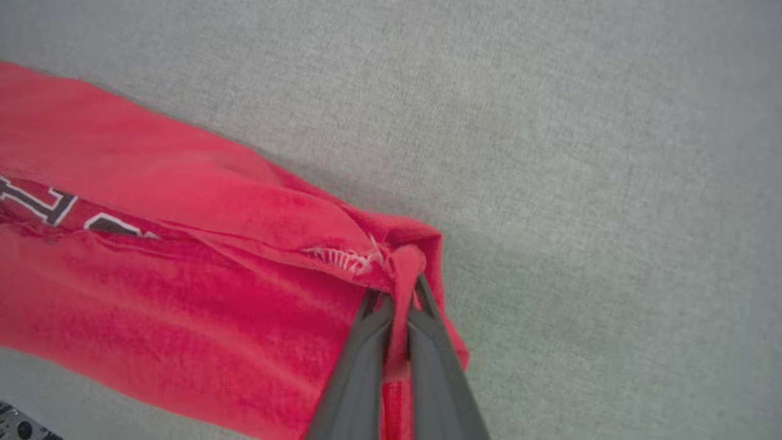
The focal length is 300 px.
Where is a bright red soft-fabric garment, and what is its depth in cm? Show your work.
Position in the image: (191, 266)
Edges: (137, 398), (238, 144)
Size in the image = sqrt((238 - 137)**2 + (398 - 144)**2) = 273 px
Real size ~ 14.2 cm
Distance = focal length * real size / size in the image = 300 * 14.2 / 273 = 15.6 cm
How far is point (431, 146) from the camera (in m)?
0.165
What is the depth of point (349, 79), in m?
0.173
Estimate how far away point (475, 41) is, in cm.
17.6
